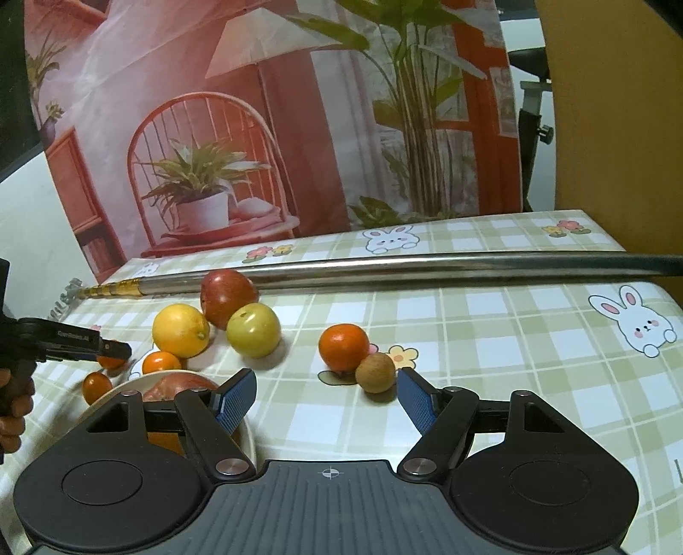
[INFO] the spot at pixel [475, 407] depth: 8.2 cm
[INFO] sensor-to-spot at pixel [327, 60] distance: 48.2 cm
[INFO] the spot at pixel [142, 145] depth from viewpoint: 60.4 cm
